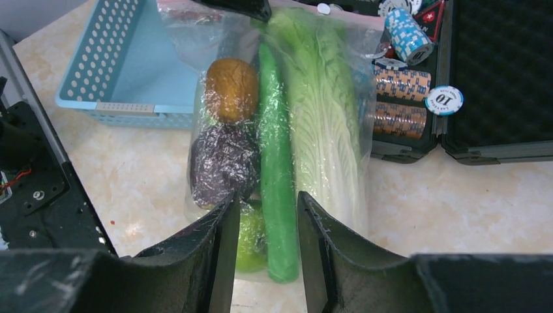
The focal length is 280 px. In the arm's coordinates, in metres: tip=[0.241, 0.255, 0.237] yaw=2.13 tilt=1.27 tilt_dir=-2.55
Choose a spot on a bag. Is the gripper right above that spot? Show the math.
Bag: pixel (285, 101)
Going straight down, the gripper lands at: (283, 230)
Error right in the image ≈ 0.004 m
Error up in the image ≈ 0.119 m
Image right, in the arm's axes = (cos(yaw), sin(yaw)) = (cos(2.13), sin(2.13)) = (-0.531, 0.848)
Image up, in the arm's axes = (-sin(yaw), cos(yaw)) = (-0.848, -0.531)
Move = error right × image right + error up × image up = 0.004 × (-0.531, 0.848) + 0.119 × (-0.848, -0.531) = (-0.103, -0.060) m
Target = tip + move = (0.241, 0.255) + (-0.103, -0.060) = (0.138, 0.195) m
Length of the move = √((-0.103)² + (-0.060)²) = 0.119 m
Lined up (within 0.02 m)? 0.119 ≥ 0.02, so no
